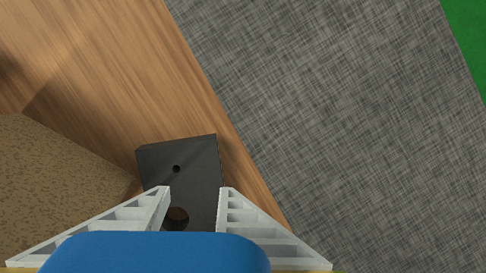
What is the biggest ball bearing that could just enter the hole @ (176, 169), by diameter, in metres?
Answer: 0.006
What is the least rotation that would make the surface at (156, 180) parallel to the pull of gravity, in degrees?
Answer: 90
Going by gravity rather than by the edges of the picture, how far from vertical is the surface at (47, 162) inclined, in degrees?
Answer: 0
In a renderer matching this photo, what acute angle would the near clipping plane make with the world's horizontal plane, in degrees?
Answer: 11
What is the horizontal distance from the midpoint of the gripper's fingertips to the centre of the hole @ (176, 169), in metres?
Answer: 0.023
